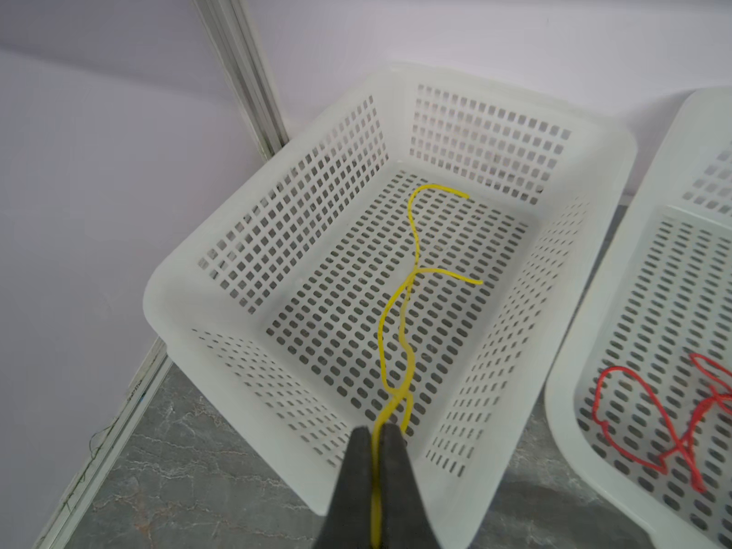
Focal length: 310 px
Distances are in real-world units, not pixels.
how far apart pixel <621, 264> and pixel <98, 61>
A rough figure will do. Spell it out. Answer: Forty-three centimetres
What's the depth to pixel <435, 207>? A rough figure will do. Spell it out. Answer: Thirty-seven centimetres
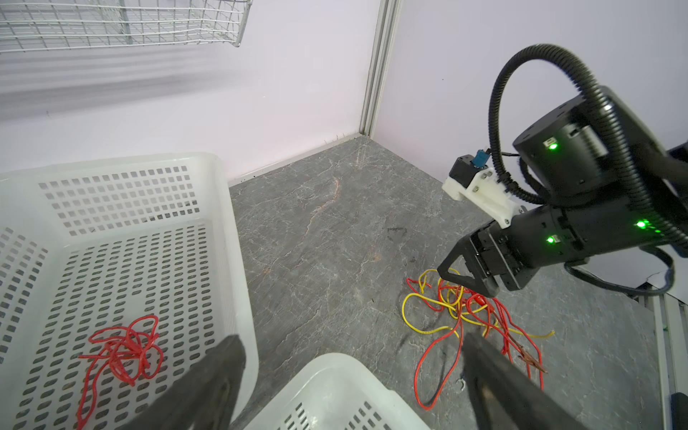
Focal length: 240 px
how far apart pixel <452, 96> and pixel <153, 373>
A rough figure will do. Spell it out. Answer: Seventy centimetres
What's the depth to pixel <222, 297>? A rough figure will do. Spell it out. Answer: Thirty-one centimetres
